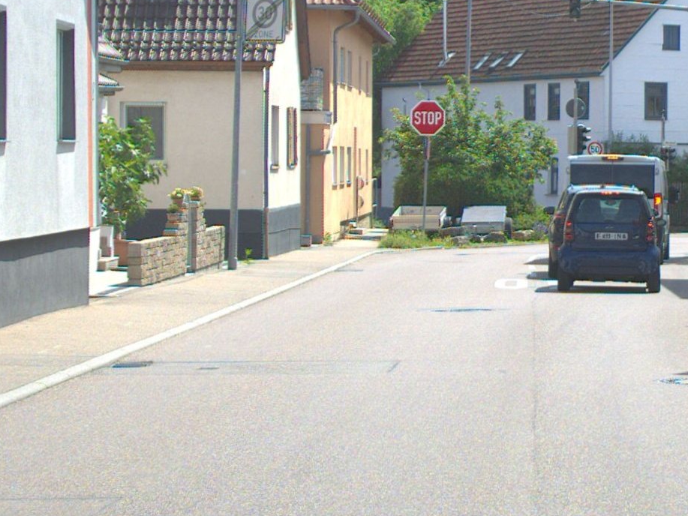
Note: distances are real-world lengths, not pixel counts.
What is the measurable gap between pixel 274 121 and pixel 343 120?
1396cm

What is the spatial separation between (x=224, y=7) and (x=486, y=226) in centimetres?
1718

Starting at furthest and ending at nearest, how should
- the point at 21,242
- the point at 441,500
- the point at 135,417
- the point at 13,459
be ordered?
the point at 21,242 → the point at 135,417 → the point at 13,459 → the point at 441,500

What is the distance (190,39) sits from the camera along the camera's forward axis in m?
51.5

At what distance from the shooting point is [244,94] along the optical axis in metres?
51.4

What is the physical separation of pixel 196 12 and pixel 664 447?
37.5 m

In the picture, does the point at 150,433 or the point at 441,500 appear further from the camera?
the point at 150,433

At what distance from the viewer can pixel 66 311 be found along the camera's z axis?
2841 centimetres

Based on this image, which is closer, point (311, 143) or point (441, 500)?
point (441, 500)

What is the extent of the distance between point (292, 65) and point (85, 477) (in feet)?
122

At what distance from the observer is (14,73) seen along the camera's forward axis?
84.7 ft

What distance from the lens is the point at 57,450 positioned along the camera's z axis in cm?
1538

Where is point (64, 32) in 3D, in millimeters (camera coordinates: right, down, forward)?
(-2983, -2400, 27679)

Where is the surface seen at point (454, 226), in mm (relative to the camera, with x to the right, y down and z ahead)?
(2970, -843, 69239)

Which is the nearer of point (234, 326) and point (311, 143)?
point (234, 326)

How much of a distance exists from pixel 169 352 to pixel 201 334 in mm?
2516

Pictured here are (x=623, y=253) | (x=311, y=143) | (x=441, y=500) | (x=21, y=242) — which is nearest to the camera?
(x=441, y=500)

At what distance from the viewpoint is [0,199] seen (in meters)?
24.6

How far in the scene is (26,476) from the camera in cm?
1407

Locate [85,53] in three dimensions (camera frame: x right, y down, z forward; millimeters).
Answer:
(-2964, -2329, 29592)

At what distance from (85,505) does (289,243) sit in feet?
127

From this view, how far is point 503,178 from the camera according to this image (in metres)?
71.4

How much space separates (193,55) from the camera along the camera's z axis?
51175mm
